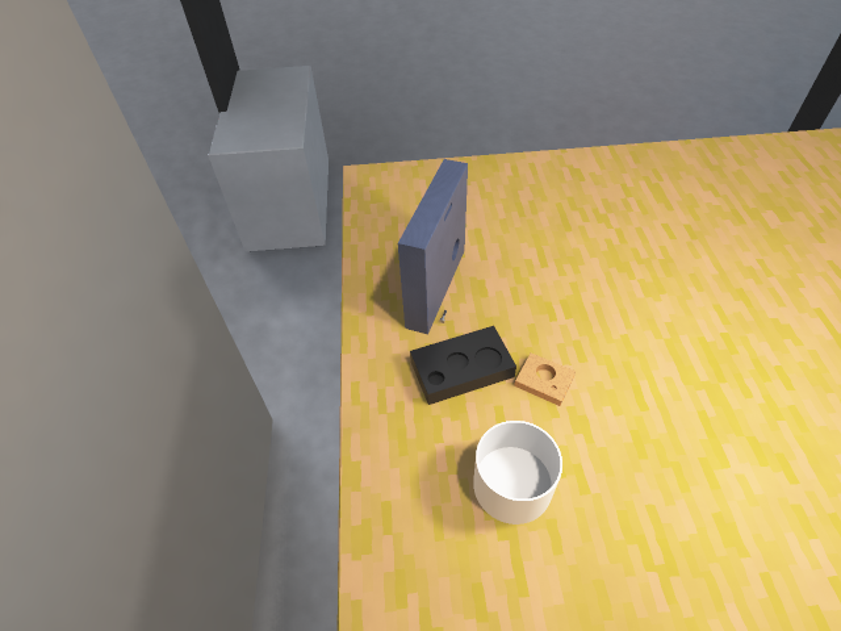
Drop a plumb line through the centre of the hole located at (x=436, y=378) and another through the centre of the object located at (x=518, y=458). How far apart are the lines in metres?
0.153 m.
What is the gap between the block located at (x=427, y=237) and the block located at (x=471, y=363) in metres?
0.035 m.
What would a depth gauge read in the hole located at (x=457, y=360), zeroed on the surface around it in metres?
0.006 m.
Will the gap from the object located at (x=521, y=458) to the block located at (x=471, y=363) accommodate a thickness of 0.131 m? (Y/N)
N.
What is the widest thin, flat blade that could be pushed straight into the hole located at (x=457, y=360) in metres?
0.028 m.
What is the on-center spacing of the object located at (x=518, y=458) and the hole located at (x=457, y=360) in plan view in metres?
0.163 m.
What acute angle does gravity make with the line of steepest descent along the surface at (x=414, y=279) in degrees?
0°.
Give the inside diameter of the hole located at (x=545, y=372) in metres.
0.025 m.
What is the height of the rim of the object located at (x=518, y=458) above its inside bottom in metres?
0.060 m.
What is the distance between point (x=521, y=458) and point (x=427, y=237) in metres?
0.279 m.
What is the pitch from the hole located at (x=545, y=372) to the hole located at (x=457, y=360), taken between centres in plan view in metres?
0.113 m.
